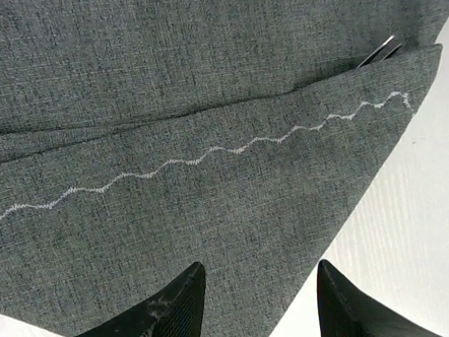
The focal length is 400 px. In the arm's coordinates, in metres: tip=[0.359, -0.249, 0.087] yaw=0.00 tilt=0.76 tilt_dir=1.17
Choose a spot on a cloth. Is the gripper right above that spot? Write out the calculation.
Cloth: at (135, 126)
Going straight down, the gripper lands at: (216, 233)
Gap right in the image: about -0.037 m
Gap up in the image: about 0.054 m
Image right, in the arm's axes = (cos(yaw), sin(yaw)) = (cos(0.00), sin(0.00)) = (1.000, 0.000)
Image up, in the arm's axes = (-sin(yaw), cos(yaw)) = (0.000, 1.000)
Move = gap right * image right + gap up * image up = -0.037 * (1.000, 0.000) + 0.054 * (0.000, 1.000) = (-0.037, 0.054) m
New position = tip + move = (0.359, -0.249) + (-0.037, 0.054) = (0.322, -0.195) m
Distance to move = sqrt((-0.037)^2 + 0.054^2) = 0.065 m
Lined up (within 0.02 m)? 0.065 >= 0.02, so no
